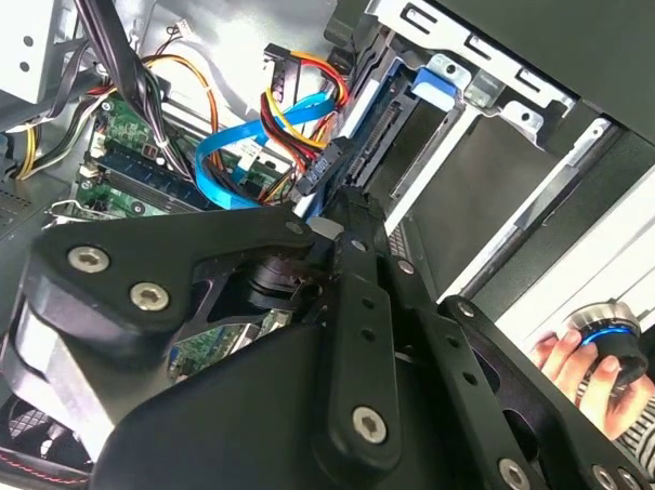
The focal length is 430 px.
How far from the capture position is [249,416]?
0.063 metres

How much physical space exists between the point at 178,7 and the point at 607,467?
33.2 cm

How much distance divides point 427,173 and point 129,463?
0.162 meters

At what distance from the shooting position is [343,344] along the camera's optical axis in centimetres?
7.6

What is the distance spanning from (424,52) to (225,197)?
0.313 feet

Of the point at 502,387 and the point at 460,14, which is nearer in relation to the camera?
the point at 502,387

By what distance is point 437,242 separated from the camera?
0.943ft

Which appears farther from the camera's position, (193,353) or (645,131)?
(193,353)

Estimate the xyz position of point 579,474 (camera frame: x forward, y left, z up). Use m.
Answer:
(0.079, -0.046, -0.042)

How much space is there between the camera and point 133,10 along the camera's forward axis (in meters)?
0.239

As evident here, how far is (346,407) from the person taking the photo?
0.208 ft

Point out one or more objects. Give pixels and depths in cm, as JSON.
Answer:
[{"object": "small knob", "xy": [611, 340], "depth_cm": 39.4}]

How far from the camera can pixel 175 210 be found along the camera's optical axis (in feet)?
1.138

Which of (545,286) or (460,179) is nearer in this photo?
(460,179)

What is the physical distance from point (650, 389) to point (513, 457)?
449mm

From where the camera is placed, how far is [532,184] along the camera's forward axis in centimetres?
18.4

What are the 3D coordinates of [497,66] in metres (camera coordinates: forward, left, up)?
(0.148, -0.059, 0.062)

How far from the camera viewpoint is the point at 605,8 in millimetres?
135
